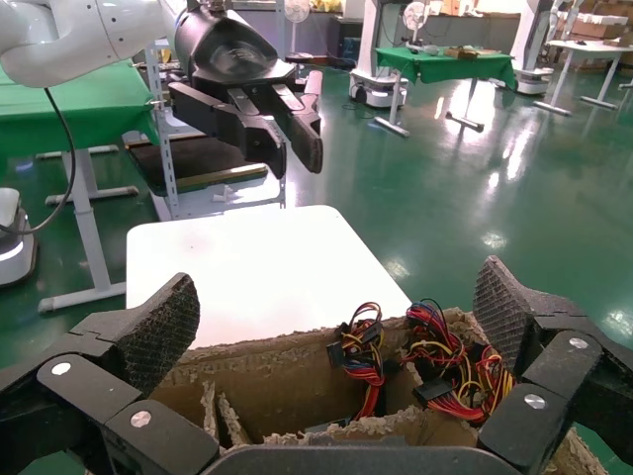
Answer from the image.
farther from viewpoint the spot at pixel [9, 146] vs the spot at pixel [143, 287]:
spot at pixel [9, 146]
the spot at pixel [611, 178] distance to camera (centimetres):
345
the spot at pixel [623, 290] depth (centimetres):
221
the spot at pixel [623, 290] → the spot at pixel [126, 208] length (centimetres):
271
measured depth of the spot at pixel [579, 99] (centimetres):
554
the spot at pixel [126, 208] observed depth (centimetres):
247
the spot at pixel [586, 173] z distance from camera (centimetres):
350
